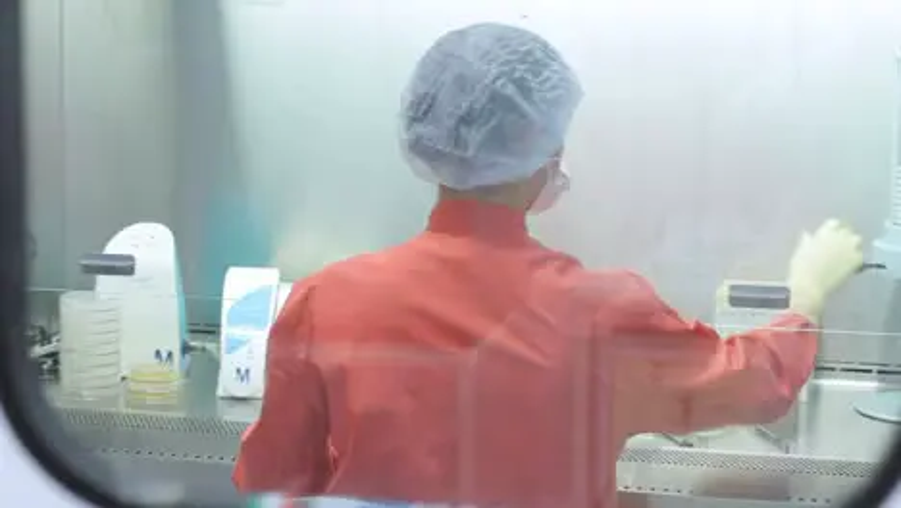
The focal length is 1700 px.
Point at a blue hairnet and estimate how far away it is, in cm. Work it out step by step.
Position in the image: (486, 106)
Endpoints: (405, 154), (565, 62)
Span in pixels = sqrt((565 - 405)^2 + (154 - 62)^2) = 185 px
Actual span: about 24.4 cm
Distance from the camera = focal length * actual span / span in pixels = 1700 * 24.4 / 185 = 224.2 cm
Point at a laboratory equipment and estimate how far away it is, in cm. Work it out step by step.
Position in the image: (740, 320)
Endpoints: (749, 281), (765, 437)
Span in pixels = sqrt((765 - 749)^2 + (437 - 281)^2) = 157 px
Actual span: about 22.2 cm
Distance from the camera = focal length * actual span / span in pixels = 1700 * 22.2 / 157 = 240.4 cm
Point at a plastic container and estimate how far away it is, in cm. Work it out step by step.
Position in the image: (89, 345)
Endpoints: (87, 291), (91, 399)
Span in pixels = sqrt((91 - 87)^2 + (399 - 291)^2) = 108 px
Actual span: about 16.3 cm
Distance from the camera = focal length * actual span / span in pixels = 1700 * 16.3 / 108 = 256.6 cm
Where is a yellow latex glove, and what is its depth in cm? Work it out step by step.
Position in the image: (823, 266)
Endpoints: (798, 312), (846, 226)
Span in pixels = sqrt((846 - 798)^2 + (312 - 226)^2) = 98 px
Actual span: about 14.7 cm
Distance from the camera = focal length * actual span / span in pixels = 1700 * 14.7 / 98 = 255.0 cm
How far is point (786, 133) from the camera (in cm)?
271.6
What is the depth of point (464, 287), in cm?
222.8
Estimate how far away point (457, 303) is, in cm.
222.9
